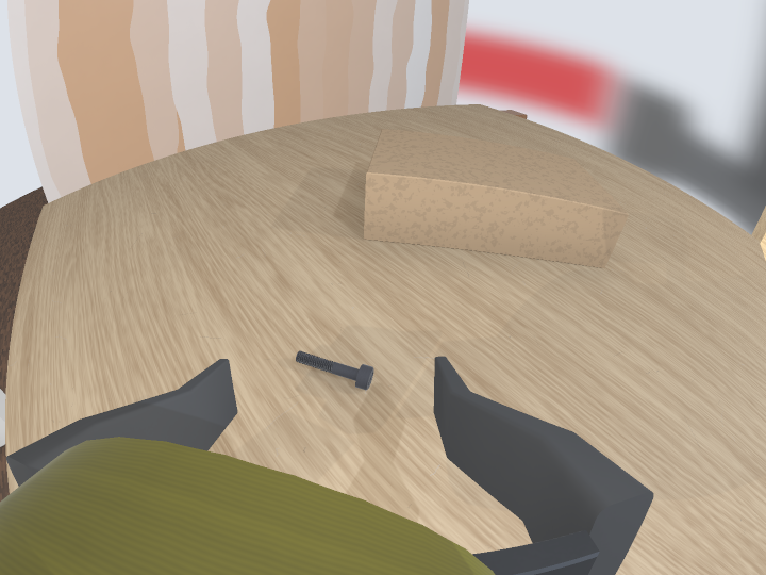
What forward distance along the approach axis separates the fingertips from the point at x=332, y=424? Around 19 mm forward.
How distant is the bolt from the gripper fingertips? 36 mm away.
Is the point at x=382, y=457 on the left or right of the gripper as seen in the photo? Right, that's it.
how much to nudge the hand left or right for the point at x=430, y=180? 51 mm to the right or so.
